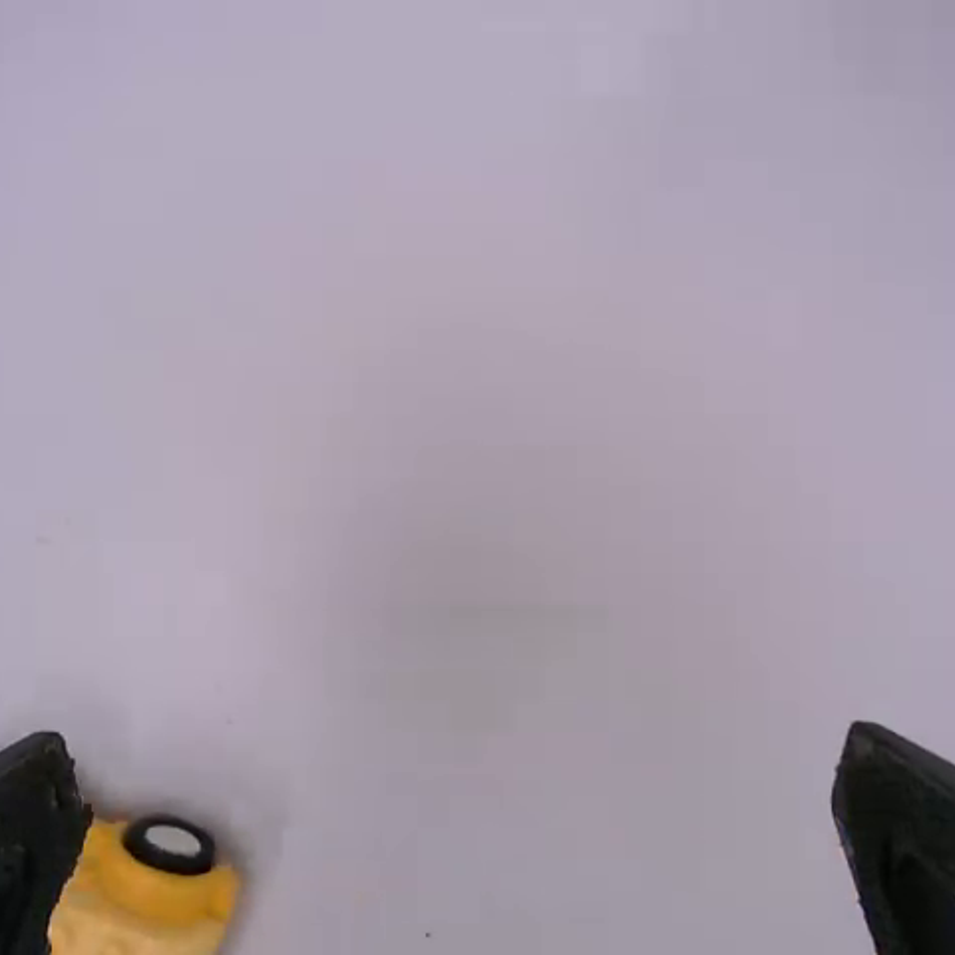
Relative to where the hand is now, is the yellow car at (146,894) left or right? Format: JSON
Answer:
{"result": "left"}
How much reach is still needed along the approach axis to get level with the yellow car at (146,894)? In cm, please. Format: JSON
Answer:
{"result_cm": 6.8}
